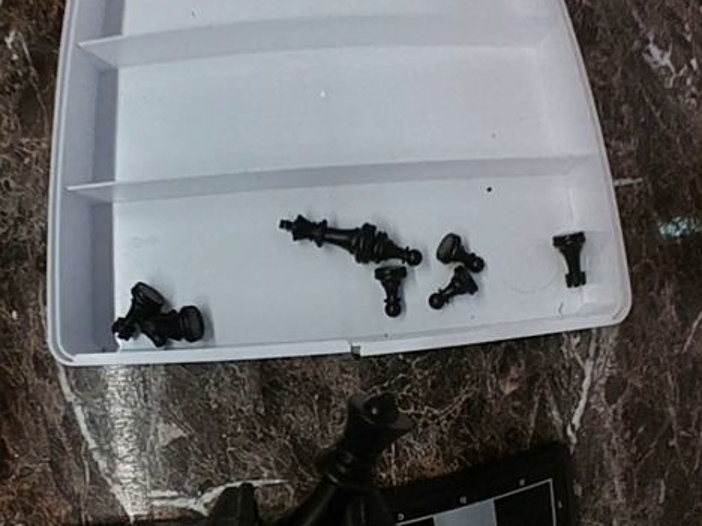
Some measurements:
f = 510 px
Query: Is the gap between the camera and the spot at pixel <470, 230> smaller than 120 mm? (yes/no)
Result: no
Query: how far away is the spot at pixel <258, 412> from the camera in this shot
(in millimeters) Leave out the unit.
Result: 244
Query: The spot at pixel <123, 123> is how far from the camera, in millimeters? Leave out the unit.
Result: 252
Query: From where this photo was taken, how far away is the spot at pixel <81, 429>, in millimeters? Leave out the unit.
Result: 234
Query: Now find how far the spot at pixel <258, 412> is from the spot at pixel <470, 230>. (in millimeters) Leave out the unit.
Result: 140
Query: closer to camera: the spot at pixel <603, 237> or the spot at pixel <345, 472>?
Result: spot at pixel <345, 472>
